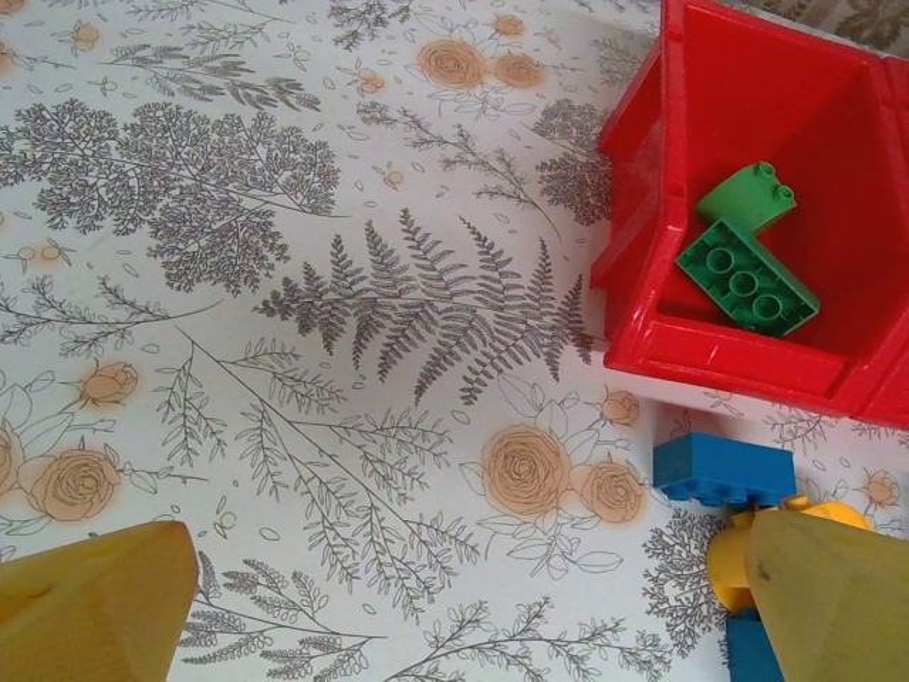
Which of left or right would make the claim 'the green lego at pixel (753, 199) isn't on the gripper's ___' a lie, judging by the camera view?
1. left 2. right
2. right
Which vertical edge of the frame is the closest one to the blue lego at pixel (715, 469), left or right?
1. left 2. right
2. right
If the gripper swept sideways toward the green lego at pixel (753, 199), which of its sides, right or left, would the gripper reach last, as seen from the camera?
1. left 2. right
2. right
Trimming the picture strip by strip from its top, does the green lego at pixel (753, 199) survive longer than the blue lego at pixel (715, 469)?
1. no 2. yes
1. no
